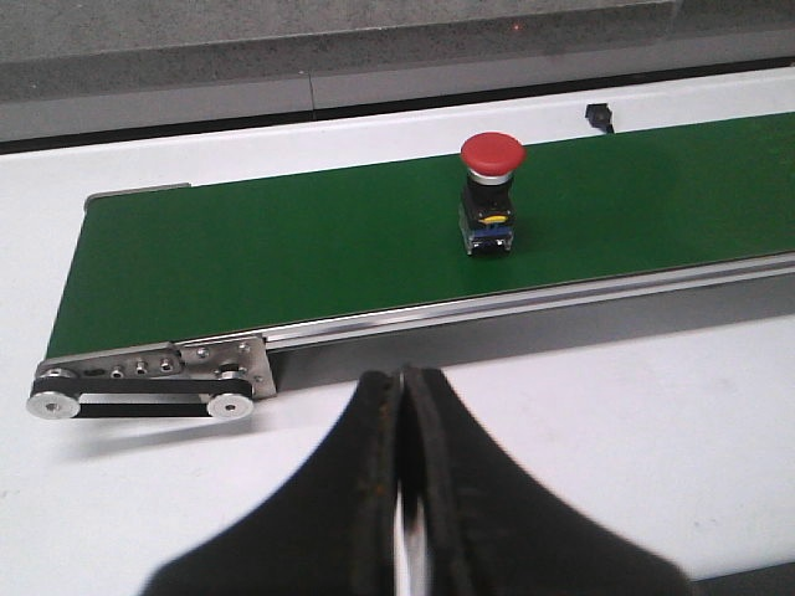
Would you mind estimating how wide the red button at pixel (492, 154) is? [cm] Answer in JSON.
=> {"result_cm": 3.7}
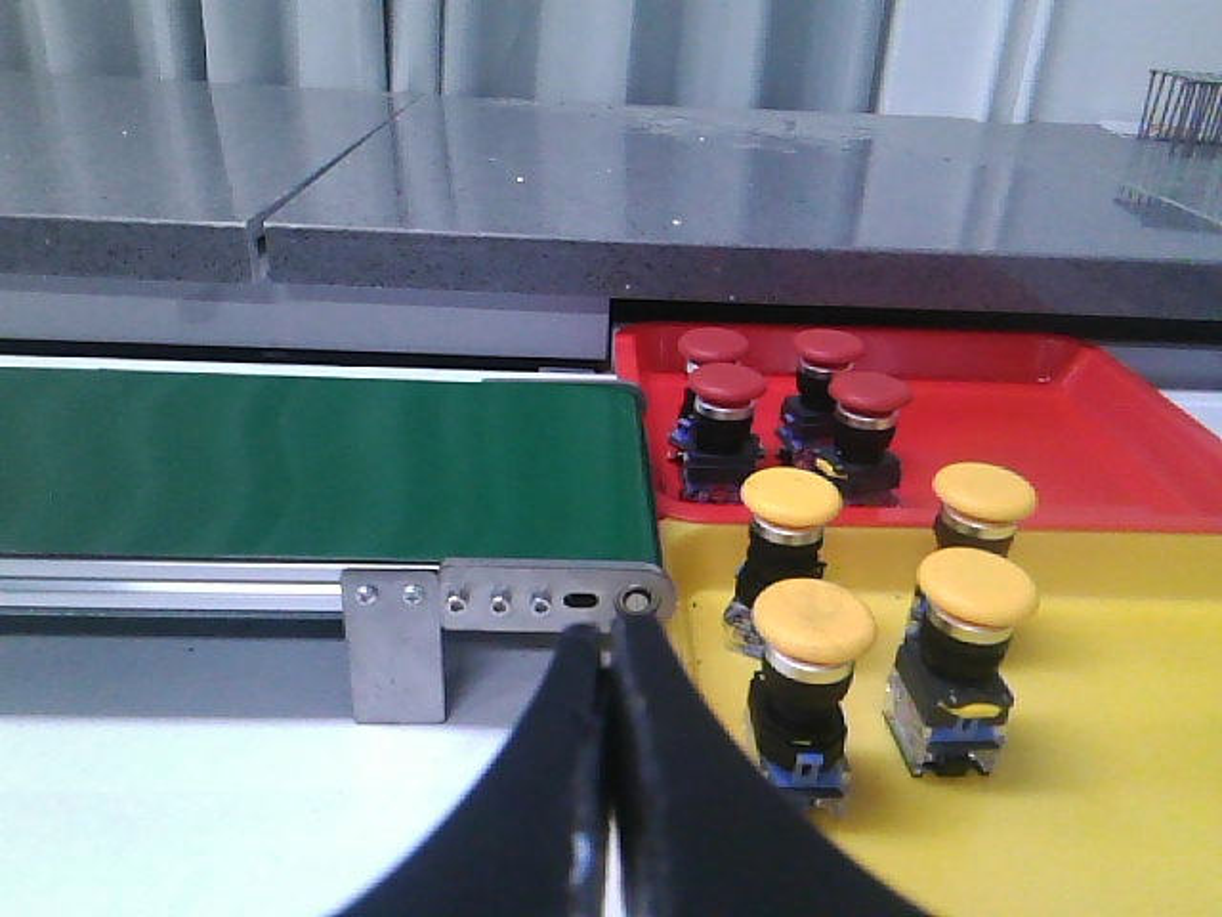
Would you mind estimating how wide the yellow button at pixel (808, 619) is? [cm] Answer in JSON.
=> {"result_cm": 3.7}
